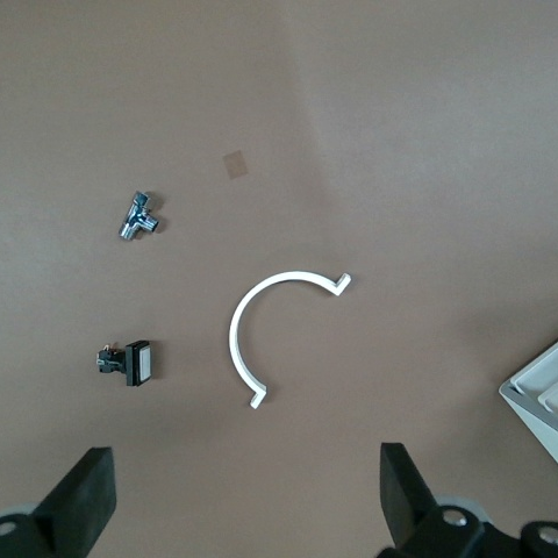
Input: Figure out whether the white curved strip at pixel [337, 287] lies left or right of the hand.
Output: Right.
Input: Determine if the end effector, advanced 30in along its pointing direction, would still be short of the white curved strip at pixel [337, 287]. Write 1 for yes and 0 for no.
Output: 0
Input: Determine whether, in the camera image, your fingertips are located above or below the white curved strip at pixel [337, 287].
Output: Below.
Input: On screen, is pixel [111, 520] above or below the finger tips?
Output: Below.
